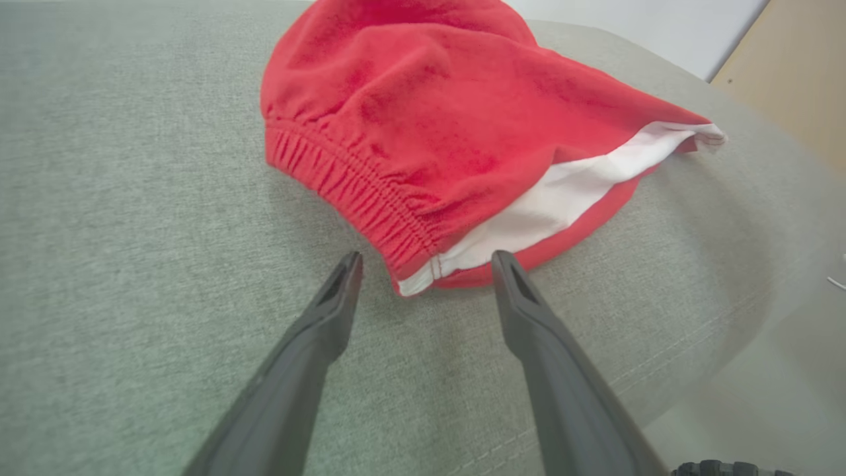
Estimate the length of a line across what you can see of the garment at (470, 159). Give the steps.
True size ≈ 17.5 cm
Opposite edges: (275, 47), (593, 229)
Size in the image = √((593 - 275)² + (229 - 47)²) = 366 px
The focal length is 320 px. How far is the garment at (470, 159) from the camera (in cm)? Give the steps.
Depth = focal length × true size / size in the image = 320 × 17.5 / 366 = 15.3 cm
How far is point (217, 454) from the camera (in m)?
0.052
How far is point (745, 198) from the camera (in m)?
0.258
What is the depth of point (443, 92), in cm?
14.9
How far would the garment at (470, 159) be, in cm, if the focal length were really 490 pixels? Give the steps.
Depth = focal length × true size / size in the image = 490 × 17.5 / 366 = 23.4 cm
